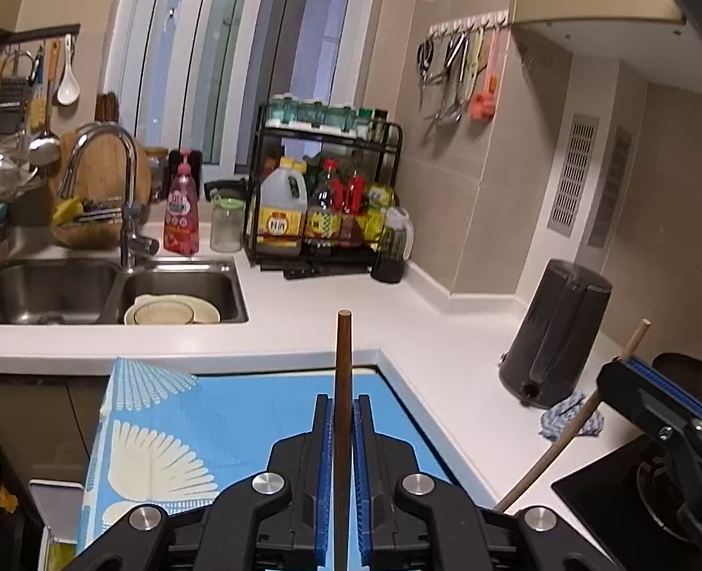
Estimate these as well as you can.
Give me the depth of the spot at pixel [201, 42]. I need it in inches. approximately 38.6in
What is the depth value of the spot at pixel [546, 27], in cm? approximately 64.1cm
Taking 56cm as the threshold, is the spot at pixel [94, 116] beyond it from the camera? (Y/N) Y
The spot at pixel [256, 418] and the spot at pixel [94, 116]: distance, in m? approximately 0.932m
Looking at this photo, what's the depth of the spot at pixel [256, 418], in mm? approximately 572mm
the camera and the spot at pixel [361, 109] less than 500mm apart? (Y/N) N
